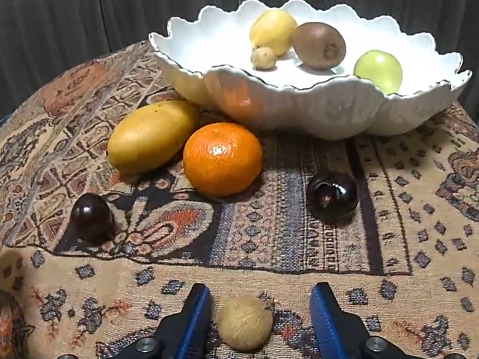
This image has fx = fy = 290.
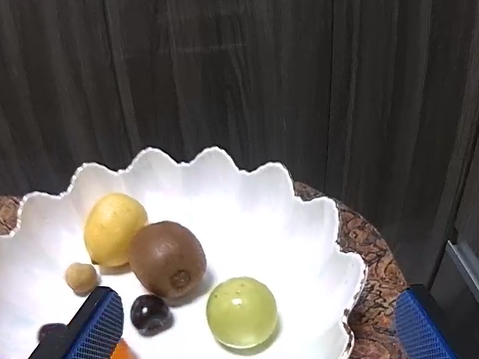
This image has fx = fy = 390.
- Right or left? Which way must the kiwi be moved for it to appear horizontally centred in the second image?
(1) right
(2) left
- (1) right
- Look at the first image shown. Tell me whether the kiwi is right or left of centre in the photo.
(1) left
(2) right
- (2) right
